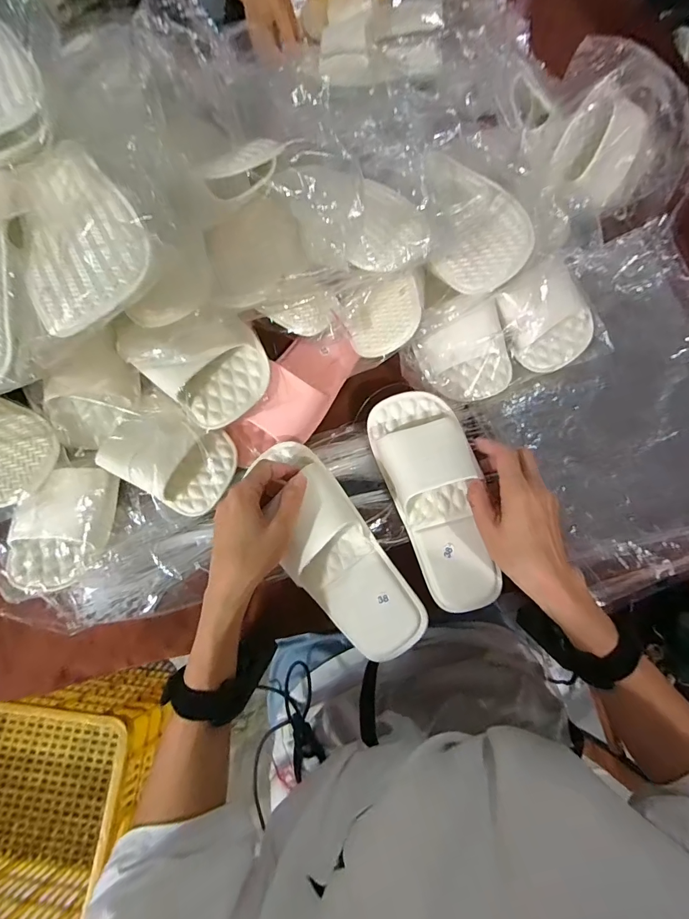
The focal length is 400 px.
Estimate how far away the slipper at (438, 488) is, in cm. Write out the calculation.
Edges: (399, 393), (487, 606)
Actual size parallel to the image plane ≈ 23.5 cm
Size in pixels = √((487 − 399)² + (606 − 393)²) = 230 px
Distance from the camera = focal length × actual size ÷ size in pixels = 400 × 23.5 ÷ 230 = 40.9 cm
